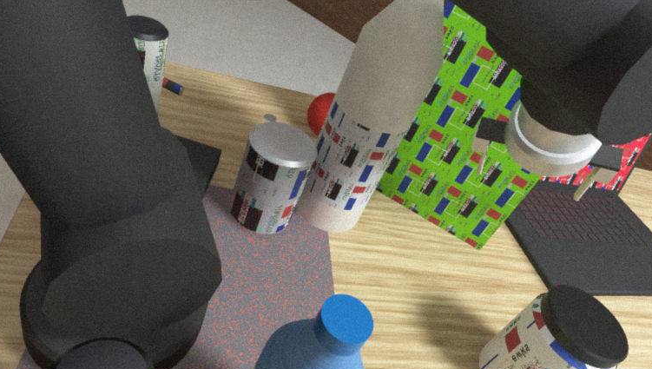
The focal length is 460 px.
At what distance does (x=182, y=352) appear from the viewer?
0.376 m

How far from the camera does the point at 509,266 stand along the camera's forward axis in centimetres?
63.3

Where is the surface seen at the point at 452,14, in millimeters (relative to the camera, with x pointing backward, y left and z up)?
(-505, -140, 188)

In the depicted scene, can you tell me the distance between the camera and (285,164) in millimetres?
455

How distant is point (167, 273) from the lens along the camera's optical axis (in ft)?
0.967

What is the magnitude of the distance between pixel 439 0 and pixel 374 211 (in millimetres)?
296

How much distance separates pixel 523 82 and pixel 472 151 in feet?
0.664

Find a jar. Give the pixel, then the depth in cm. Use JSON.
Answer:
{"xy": [556, 344], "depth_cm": 40.3}

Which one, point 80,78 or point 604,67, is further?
point 604,67

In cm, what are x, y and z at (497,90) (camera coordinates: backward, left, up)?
(-52.4, -19.8, 10.8)

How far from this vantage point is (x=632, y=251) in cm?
75.4

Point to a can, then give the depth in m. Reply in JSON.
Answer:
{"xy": [272, 176], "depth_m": 0.464}

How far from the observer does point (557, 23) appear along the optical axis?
0.815 feet

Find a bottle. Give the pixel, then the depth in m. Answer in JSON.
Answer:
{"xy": [374, 107], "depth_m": 0.452}

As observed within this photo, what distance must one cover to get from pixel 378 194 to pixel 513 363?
0.287 meters

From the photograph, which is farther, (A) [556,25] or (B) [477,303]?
(B) [477,303]

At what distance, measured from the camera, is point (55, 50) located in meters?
0.192

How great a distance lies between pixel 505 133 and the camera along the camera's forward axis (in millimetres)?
446

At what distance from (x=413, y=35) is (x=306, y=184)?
0.215 m
